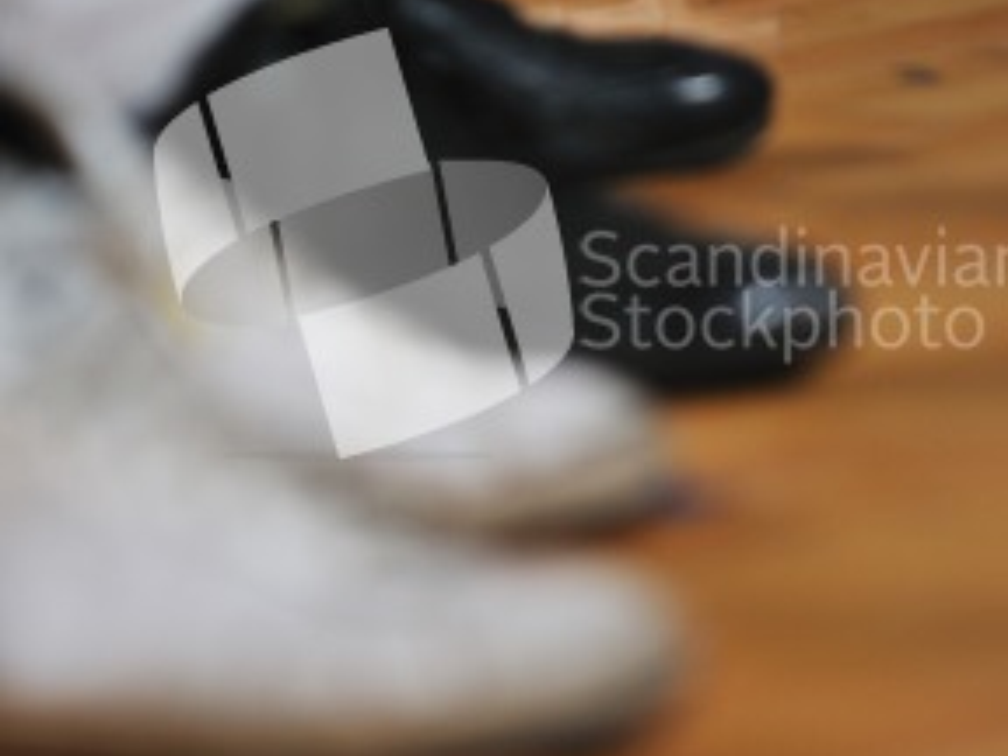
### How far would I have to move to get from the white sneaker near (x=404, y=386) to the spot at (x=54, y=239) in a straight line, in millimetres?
approx 114 mm

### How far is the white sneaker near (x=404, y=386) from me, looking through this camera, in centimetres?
It's 158.5 cm away.

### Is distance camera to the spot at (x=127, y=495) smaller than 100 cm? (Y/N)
N

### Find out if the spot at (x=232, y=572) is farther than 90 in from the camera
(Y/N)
N

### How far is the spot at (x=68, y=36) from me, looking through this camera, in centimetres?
Roughly 163.1 cm from the viewpoint.

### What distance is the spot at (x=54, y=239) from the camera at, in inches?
60.5 in from the camera.

